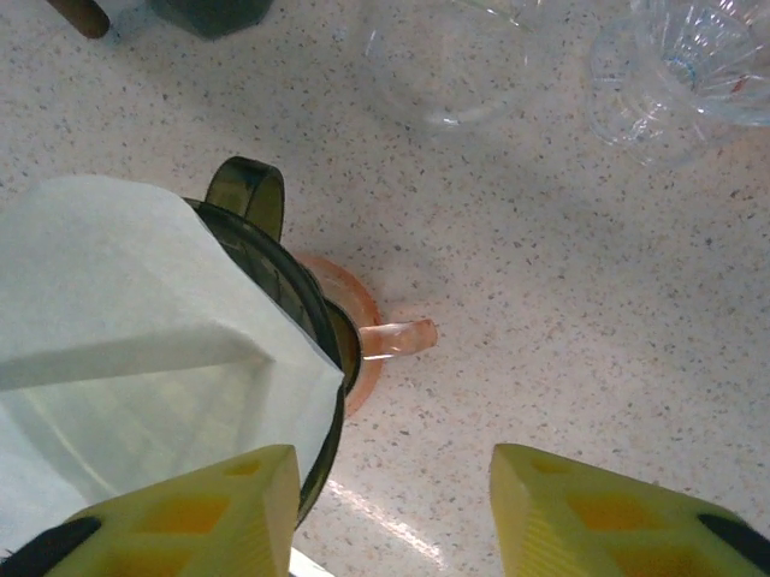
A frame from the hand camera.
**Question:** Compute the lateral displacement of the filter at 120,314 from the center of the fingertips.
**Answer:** left by 75 mm

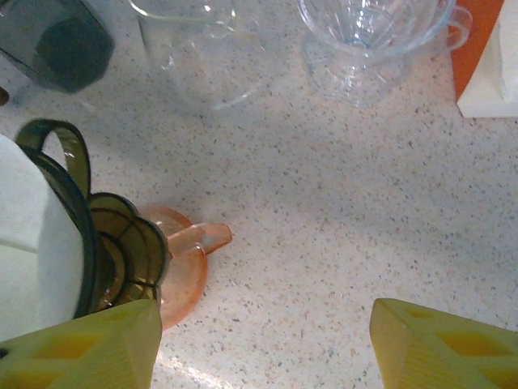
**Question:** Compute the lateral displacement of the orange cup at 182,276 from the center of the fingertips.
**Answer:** left by 66 mm

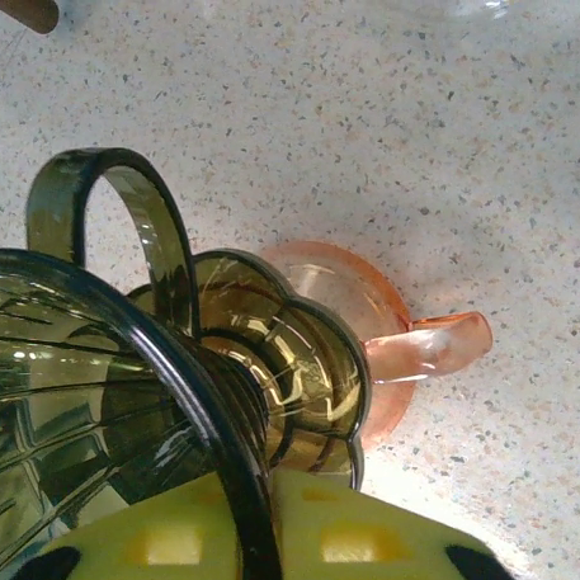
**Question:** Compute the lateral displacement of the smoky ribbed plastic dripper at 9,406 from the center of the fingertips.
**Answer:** left by 64 mm

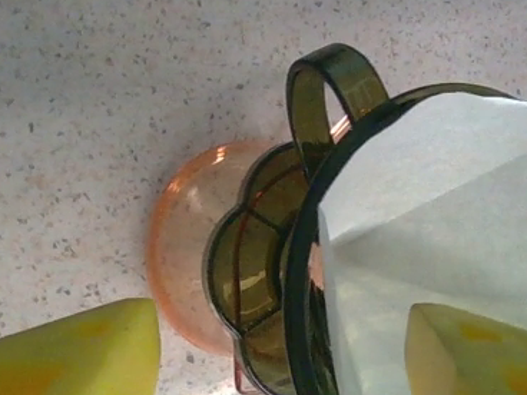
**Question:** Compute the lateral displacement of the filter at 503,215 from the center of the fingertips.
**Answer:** right by 65 mm

